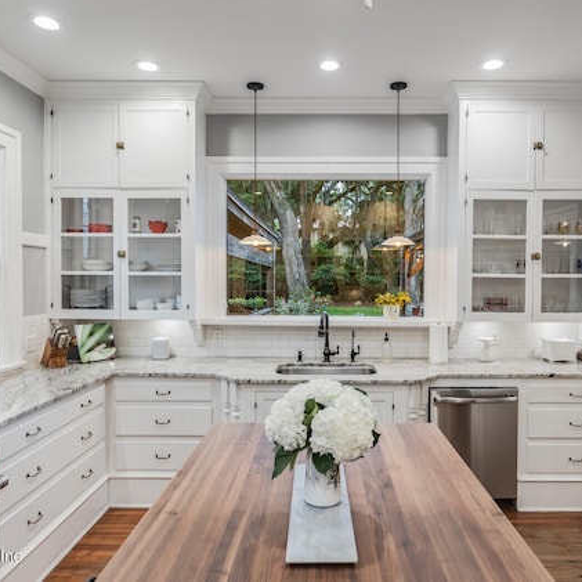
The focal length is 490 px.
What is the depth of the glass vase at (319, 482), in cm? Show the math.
Edges: (312, 454), (312, 506)
True span: about 15.1 cm
Apparent span = 506 - 454 = 52 px
Depth = focal length * true span / apparent span = 490 * 15.1 / 52 = 142.3 cm
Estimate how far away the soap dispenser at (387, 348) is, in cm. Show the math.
Edges: (387, 332), (387, 361)
True span: about 22.9 cm
Apparent span = 361 - 332 = 29 px
Depth = focal length * true span / apparent span = 490 * 22.9 / 29 = 386.9 cm
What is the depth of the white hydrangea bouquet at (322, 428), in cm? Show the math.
Edges: (263, 428), (378, 428)
True span: about 30.5 cm
Apparent span = 378 - 263 = 115 px
Depth = focal length * true span / apparent span = 490 * 30.5 / 115 = 130.0 cm
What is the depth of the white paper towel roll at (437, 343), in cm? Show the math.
Edges: (438, 322), (438, 364)
True span: about 31.3 cm
Apparent span = 364 - 322 = 42 px
Depth = focal length * true span / apparent span = 490 * 31.3 / 42 = 365.2 cm
